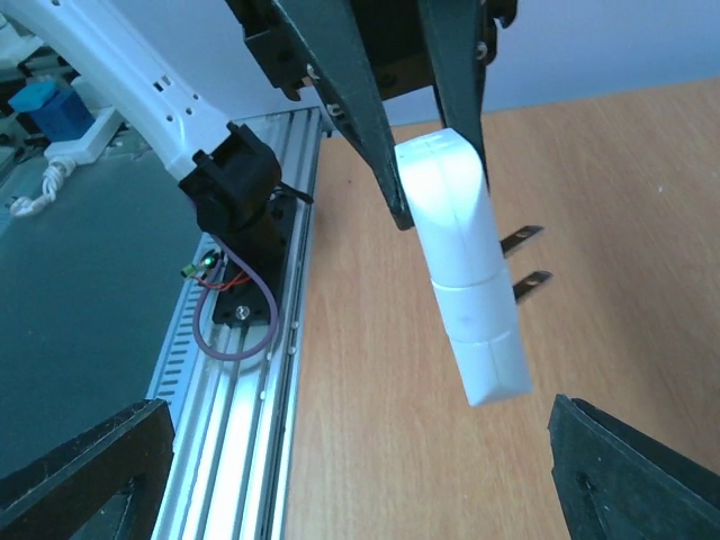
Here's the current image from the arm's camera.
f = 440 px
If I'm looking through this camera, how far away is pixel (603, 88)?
Somewhere near 67.4 cm.
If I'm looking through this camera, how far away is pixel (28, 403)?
Somewhere near 45.0 cm.
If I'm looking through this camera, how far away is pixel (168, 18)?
Somewhere near 61.7 cm.
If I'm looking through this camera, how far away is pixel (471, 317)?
Somewhere near 9.6 cm.
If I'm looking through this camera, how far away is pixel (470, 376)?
Somewhere near 10.3 cm.
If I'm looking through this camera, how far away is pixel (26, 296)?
Somewhere near 55.9 cm.
